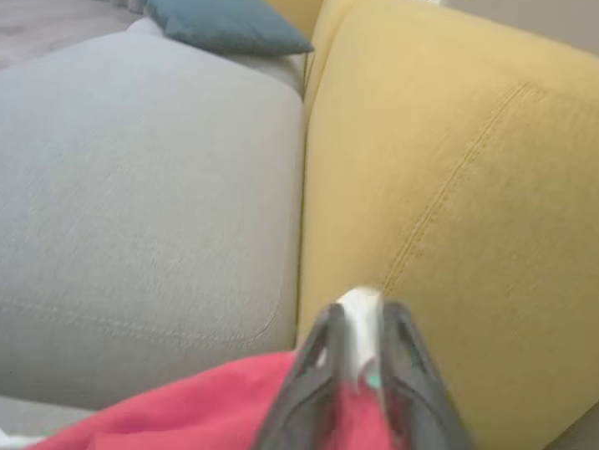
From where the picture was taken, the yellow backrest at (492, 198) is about 11 inches away.
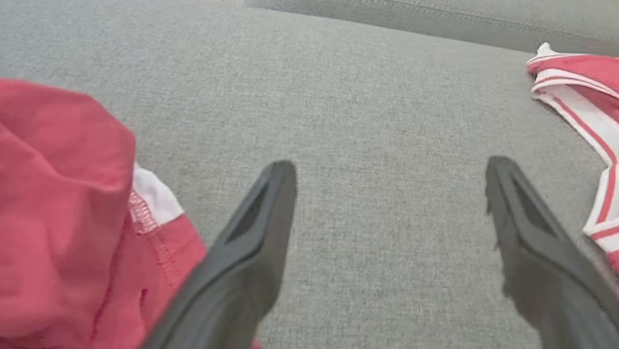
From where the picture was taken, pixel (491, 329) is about 7 inches away.
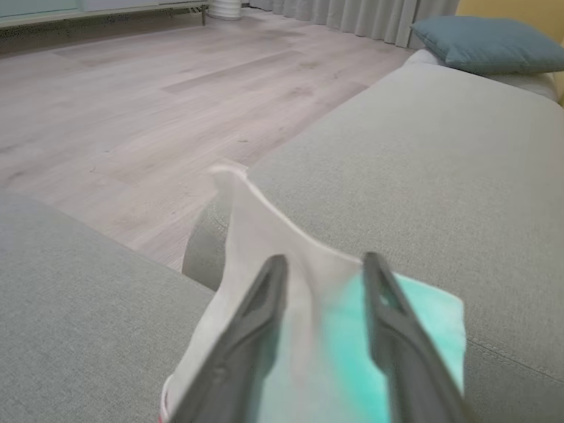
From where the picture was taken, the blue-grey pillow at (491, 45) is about 47 inches away.
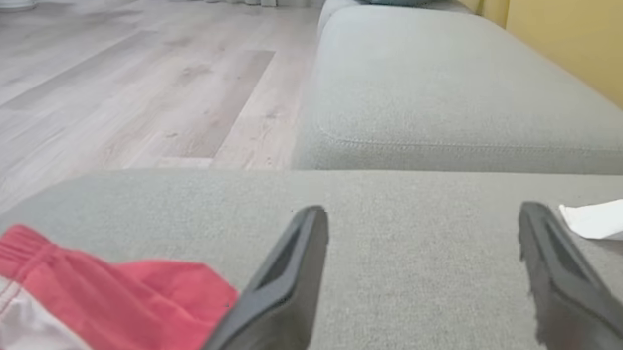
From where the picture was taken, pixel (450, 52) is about 38 inches away.
